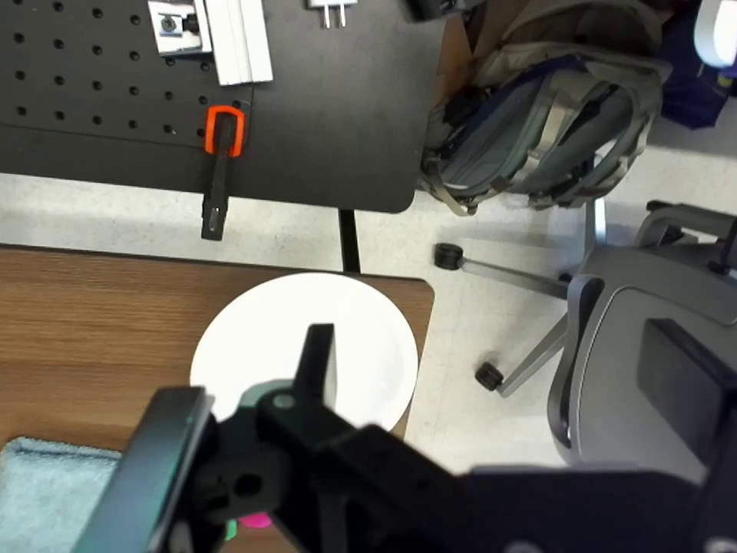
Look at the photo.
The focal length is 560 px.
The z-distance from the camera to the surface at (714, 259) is 73cm.
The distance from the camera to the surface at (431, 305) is 57cm.
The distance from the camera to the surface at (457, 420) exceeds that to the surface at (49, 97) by 94cm.
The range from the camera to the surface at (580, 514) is 9cm.
